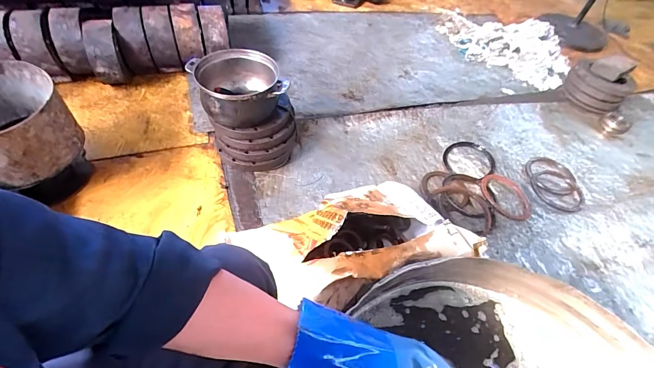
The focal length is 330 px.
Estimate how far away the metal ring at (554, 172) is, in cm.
114.7
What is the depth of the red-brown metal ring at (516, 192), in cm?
104.7
